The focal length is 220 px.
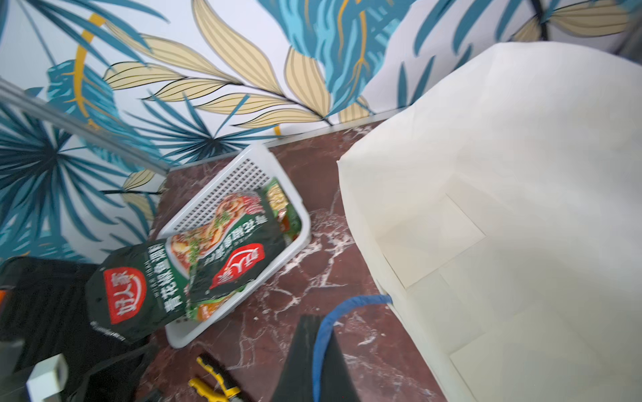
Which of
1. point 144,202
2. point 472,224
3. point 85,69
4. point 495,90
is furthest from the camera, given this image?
point 144,202

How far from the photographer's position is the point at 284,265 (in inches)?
19.66

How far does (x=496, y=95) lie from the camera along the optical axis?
0.208 metres

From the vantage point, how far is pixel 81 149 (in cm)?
65.7

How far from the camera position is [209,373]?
1.594 ft

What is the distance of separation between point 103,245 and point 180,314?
1.513 feet

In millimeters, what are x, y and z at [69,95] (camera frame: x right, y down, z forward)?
(-611, -235, 557)

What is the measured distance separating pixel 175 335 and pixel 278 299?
0.647ft

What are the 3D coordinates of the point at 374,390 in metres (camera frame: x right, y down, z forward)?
(0.095, 0.286, 0.359)

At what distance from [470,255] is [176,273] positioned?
54.6cm

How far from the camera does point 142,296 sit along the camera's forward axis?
0.433 meters

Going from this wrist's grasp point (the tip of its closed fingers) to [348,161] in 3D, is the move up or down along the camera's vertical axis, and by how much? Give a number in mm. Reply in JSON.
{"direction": "up", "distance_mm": 85}

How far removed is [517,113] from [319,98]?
0.394m

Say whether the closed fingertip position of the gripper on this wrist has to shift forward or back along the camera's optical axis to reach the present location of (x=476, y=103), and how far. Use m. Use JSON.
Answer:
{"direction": "forward", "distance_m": 0.127}

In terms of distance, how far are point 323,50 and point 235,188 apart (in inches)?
13.57

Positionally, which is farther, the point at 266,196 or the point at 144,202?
the point at 144,202

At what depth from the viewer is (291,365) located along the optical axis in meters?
0.067

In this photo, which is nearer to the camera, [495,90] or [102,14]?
[495,90]

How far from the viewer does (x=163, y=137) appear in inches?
27.13

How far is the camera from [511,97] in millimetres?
202

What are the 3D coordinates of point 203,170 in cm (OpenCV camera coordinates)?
(-36.6, -8.4, 74.1)

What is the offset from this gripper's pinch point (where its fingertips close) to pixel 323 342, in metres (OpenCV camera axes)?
(0.002, -0.005, -0.018)

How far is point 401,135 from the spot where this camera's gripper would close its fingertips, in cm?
19.7

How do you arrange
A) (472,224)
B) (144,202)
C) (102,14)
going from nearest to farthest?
(472,224), (102,14), (144,202)

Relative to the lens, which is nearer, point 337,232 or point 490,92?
point 490,92

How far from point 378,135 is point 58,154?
857mm

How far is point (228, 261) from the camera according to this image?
42.0cm
